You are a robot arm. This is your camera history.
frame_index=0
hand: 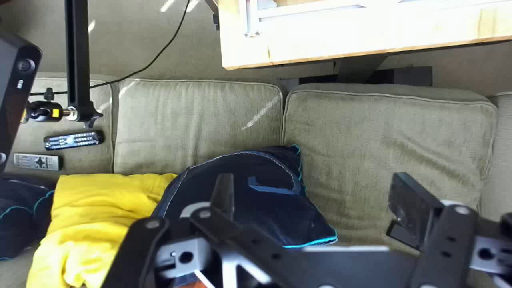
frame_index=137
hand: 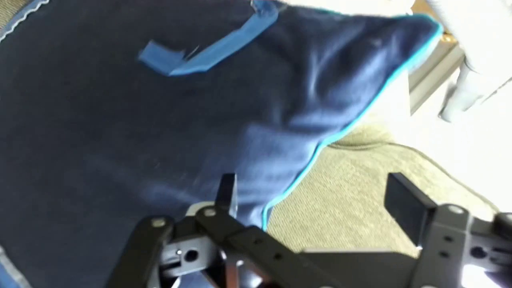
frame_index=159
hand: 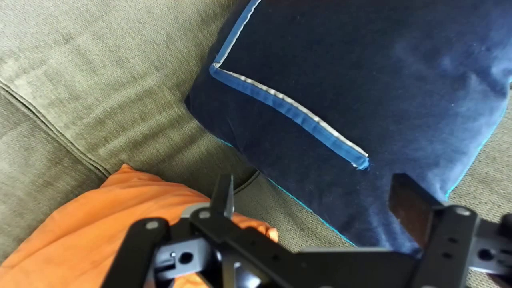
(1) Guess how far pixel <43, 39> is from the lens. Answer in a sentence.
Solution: Pixel <43, 39> is at a depth of 43.1 cm.
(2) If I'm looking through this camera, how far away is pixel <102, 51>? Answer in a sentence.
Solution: From where the picture was taken, pixel <102, 51> is about 45.6 cm away.
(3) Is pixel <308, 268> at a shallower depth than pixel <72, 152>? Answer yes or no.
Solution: yes
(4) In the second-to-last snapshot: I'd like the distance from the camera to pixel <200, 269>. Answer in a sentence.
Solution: The z-distance from the camera to pixel <200, 269> is 11.7 cm.
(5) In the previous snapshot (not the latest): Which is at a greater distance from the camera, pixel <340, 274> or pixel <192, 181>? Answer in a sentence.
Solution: In terms of distance to the camera, between pixel <340, 274> and pixel <192, 181> the larger belongs to pixel <192, 181>.
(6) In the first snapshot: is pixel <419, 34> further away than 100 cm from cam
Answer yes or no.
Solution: no
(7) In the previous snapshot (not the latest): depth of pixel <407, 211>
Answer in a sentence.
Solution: From the lens, pixel <407, 211> is about 14.0 cm away.
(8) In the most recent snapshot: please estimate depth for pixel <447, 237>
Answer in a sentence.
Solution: Pixel <447, 237> lies at roughly 9.2 cm from the camera.
